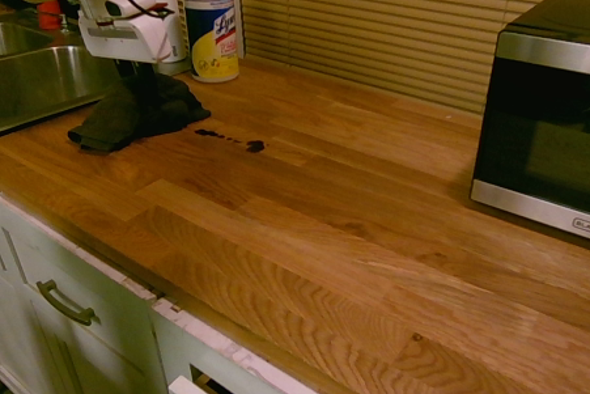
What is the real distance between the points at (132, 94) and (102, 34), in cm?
11.4
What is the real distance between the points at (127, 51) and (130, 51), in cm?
0.8
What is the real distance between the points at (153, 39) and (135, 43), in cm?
3.8
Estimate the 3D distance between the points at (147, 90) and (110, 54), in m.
0.087
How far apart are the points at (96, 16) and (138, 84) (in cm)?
15.5
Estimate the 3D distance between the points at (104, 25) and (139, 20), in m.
0.079
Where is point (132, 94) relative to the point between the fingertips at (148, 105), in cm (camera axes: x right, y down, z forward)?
-2.7, -1.8, -0.5
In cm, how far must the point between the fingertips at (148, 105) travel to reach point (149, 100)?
3.6
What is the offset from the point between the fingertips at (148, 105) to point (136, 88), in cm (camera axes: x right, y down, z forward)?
-2.1, -3.1, -0.2
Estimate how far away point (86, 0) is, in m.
0.800
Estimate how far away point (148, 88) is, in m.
0.894
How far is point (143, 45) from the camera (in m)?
0.809
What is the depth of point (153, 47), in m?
0.814
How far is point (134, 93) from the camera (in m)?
0.939
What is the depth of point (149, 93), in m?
0.901
